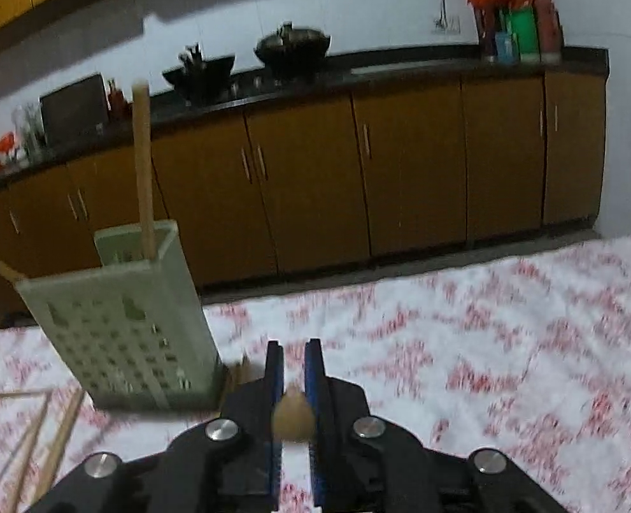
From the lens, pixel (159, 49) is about 163cm away.
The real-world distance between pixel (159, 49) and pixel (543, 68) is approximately 174cm.
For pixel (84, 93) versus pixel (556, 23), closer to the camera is pixel (556, 23).
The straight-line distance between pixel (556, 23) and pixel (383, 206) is 131cm.
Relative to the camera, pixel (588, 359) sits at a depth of 27cm.
